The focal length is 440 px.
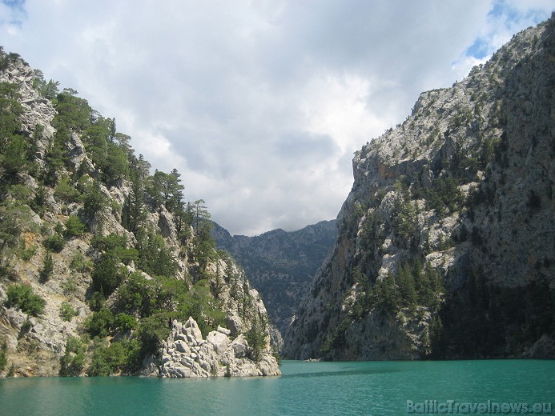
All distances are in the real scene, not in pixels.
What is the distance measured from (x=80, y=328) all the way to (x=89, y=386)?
19168 millimetres

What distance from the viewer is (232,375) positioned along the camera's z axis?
6421 cm

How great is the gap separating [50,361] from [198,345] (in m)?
19.1

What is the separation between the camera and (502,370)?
210 feet

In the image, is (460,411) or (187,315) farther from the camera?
(187,315)

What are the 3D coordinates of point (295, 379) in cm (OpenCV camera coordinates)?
(255, 2491, 6405)

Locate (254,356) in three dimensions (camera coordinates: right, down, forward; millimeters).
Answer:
(-3724, 23790, 70716)

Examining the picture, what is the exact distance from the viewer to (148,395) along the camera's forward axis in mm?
40731

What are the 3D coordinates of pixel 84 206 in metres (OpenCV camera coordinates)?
(-34.05, -0.35, 77.84)

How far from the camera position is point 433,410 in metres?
32.1

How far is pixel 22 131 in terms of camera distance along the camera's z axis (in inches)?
3093

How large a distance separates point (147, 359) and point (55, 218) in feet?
96.7

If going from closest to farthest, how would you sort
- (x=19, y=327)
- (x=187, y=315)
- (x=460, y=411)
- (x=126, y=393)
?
(x=460, y=411)
(x=126, y=393)
(x=19, y=327)
(x=187, y=315)

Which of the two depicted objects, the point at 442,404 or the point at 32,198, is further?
the point at 32,198

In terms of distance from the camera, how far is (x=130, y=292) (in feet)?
229

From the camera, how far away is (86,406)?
34.0 metres

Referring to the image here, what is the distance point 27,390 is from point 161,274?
1555 inches

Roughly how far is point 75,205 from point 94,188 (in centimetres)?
433

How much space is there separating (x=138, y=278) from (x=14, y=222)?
19486 mm

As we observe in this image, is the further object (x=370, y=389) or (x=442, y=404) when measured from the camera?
(x=370, y=389)

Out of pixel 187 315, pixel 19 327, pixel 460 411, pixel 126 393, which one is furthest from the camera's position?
pixel 187 315

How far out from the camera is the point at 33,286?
61363mm

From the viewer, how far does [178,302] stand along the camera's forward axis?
7225 centimetres
